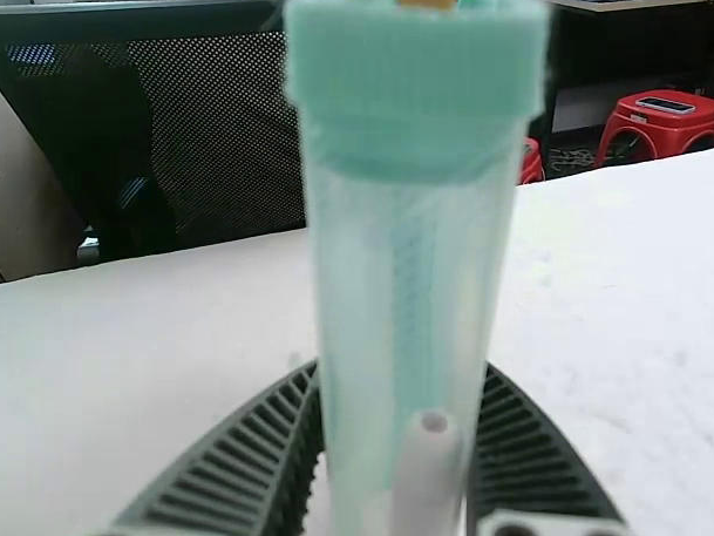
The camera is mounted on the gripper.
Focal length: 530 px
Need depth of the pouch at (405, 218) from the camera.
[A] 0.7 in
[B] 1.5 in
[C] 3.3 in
[C]
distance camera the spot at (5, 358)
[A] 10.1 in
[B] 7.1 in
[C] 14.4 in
[C]
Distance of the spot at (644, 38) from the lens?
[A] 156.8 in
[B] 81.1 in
[B]
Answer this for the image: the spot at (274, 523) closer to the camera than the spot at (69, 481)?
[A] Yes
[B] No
[A]
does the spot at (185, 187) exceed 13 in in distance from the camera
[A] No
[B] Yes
[B]
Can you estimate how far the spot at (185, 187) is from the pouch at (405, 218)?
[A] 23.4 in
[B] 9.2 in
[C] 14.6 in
[A]
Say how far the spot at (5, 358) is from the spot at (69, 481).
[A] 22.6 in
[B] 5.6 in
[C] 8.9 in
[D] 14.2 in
[B]
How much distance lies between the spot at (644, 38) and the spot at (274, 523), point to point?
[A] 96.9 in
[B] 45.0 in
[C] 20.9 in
[A]
